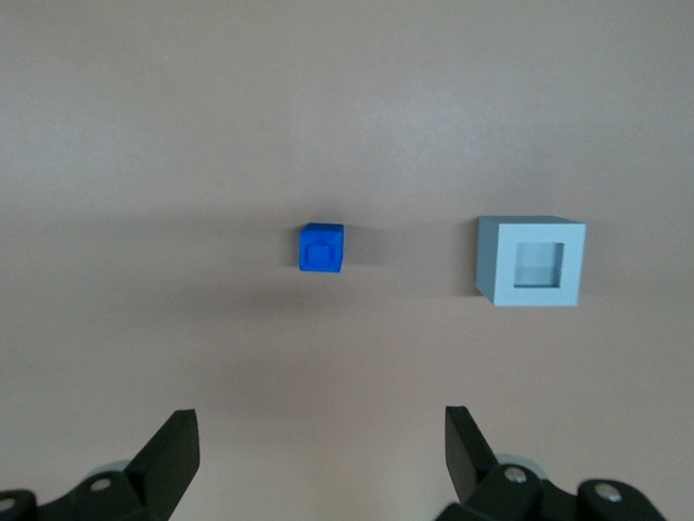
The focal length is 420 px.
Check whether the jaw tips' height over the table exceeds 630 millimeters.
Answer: no
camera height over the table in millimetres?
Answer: 518
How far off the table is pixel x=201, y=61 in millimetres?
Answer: 0
